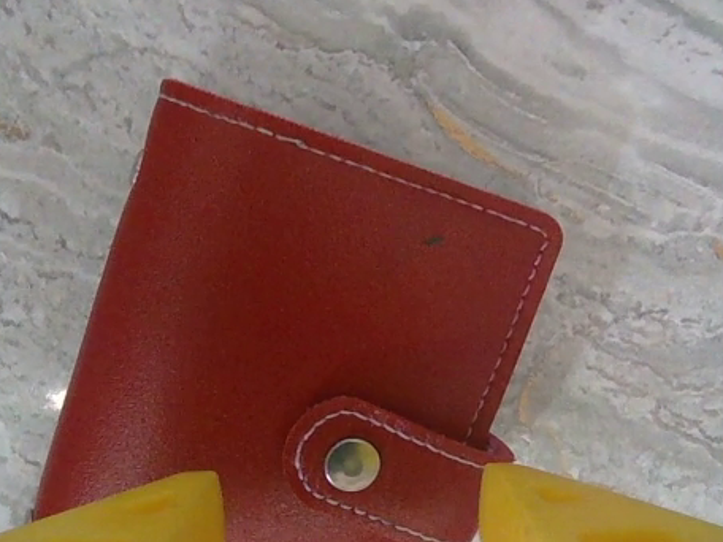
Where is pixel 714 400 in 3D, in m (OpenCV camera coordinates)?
(0.074, 0.027, 0.131)

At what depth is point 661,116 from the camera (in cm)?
12.0

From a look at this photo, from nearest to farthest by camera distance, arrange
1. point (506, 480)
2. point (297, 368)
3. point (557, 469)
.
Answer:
point (506, 480)
point (297, 368)
point (557, 469)

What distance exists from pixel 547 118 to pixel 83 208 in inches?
3.58

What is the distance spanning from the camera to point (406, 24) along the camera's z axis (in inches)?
4.51

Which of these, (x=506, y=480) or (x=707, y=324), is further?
(x=707, y=324)

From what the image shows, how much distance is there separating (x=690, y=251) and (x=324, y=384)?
0.08m

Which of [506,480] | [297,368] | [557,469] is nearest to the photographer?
[506,480]

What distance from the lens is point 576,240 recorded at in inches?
4.86

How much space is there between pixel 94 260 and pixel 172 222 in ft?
0.09

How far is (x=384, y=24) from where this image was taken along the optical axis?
114mm

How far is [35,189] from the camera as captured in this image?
11.7 cm

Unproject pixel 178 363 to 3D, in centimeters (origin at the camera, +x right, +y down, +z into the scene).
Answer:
(-3.2, 1.6, 10.8)

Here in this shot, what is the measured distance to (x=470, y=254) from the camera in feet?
0.36

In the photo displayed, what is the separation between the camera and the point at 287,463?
108mm

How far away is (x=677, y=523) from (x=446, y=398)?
0.156ft

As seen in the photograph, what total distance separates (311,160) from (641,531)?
0.07m

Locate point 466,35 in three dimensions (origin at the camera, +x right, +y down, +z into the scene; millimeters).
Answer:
(20, -44, 116)

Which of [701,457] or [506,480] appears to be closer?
[506,480]

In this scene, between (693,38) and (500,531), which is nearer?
(500,531)

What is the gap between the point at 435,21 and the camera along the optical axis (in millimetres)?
115

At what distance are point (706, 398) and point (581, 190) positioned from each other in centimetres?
5.2

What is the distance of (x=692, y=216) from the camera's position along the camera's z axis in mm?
124
